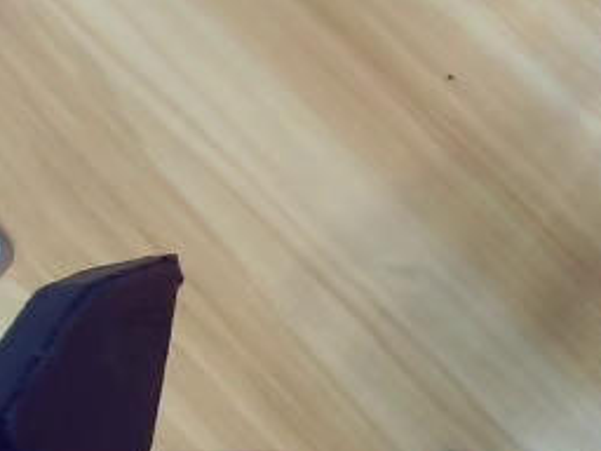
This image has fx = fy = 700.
[request] Camera distance of the point at (327, 153) (m)? Reply in plain English.
[reply] Judging by eye, the point at (327, 153) is 0.324 m from the camera.
[request] What is the direct line distance between the point at (372, 118) and the point at (327, 153) (m)? Reply in plain English.
[reply] The distance separating the point at (372, 118) and the point at (327, 153) is roughly 0.026 m.
[request] What depth does the camera see the point at (435, 259) at (m)? Reply in plain English.
[reply] Relative to the camera, the point at (435, 259) sits at a depth of 0.298 m.
[request] how far is the point at (454, 428) from the point at (494, 59) in real life
I need it in m. Reply in plain English.
[reply] The 3D distance between the point at (494, 59) and the point at (454, 428) comes to 0.166 m.
[request] If I drew a straight line from the point at (116, 381) to the point at (435, 259), how long would it be (m)? Reply in plain English.
[reply] The distance separating the point at (116, 381) and the point at (435, 259) is roughly 0.214 m.
[request] distance from camera to the point at (116, 381) (m)? Reply in plain English.
[reply] Measured from the camera, the point at (116, 381) is 0.101 m away.
[request] What distance is the point at (261, 372) from the camera at (m)? Reply in plain English.
[reply] In camera coordinates, the point at (261, 372) has a depth of 0.305 m.
[request] Is the point at (372, 118) more than 0.55 m from where the picture was taken? Answer yes or no.
[reply] No.
